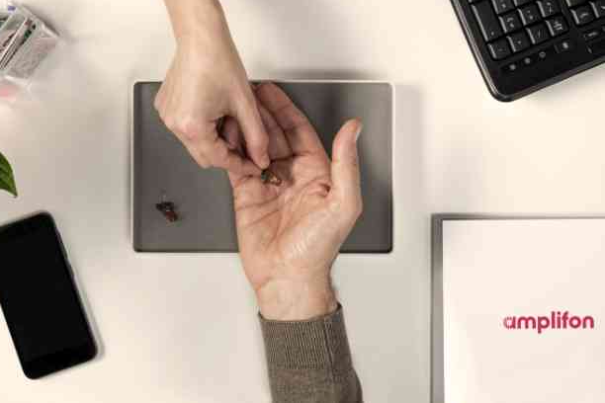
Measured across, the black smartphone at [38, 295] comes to 0.068 m.
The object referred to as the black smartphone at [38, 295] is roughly 0.141 m long.
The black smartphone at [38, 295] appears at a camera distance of 0.862 m.
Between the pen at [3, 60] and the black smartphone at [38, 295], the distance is 0.219 m.
